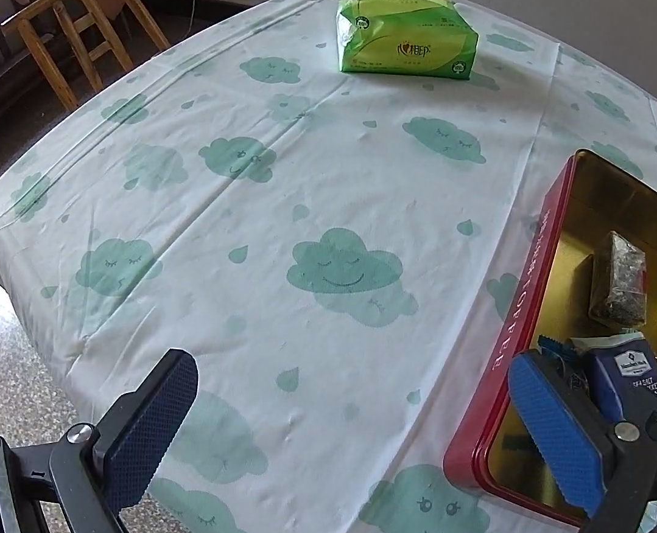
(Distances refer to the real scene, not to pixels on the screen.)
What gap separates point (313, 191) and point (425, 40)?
19.3cm

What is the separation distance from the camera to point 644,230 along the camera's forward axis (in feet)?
0.737

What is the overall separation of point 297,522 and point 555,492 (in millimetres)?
139

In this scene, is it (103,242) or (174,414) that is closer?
(174,414)

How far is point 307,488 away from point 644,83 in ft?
4.342

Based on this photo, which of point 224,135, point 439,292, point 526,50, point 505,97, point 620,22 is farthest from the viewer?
point 620,22

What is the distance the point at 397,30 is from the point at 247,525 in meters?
0.393

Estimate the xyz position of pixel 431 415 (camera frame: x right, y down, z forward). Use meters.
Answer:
(0.052, 0.078, 0.180)

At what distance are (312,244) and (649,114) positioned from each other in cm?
50.6

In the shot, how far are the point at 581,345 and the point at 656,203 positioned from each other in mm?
143

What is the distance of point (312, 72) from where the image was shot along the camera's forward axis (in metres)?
0.331

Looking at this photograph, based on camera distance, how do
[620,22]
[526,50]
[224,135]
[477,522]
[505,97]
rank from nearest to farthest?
1. [477,522]
2. [224,135]
3. [505,97]
4. [526,50]
5. [620,22]

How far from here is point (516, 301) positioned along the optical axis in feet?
0.670

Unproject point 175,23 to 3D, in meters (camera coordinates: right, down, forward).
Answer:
(-0.897, -1.348, 1.666)

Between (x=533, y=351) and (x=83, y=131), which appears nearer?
(x=533, y=351)

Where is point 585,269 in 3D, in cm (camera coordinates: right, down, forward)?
(18.2, 0.4, 22.2)

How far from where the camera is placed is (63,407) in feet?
0.568

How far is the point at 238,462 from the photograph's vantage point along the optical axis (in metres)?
0.168

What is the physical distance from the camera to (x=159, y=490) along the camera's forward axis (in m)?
0.156

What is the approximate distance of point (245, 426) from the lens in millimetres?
177

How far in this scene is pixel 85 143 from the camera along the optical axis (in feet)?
0.936

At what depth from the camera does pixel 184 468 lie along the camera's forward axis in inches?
6.45
